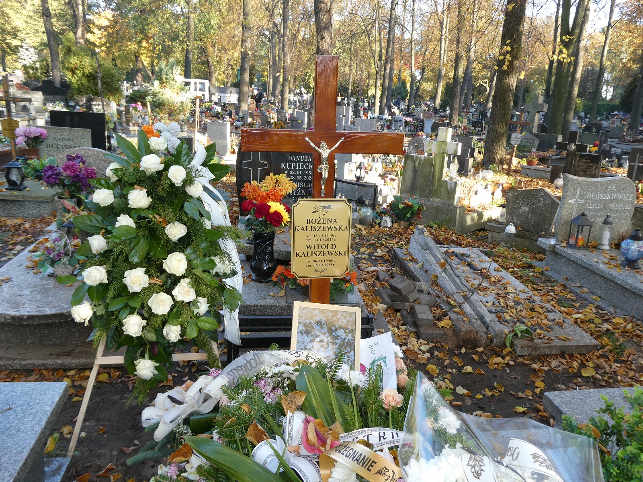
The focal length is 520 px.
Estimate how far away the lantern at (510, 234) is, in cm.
530.0
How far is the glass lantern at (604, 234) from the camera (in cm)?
442.0
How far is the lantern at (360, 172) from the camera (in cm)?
690.0
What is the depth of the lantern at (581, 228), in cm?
425.0
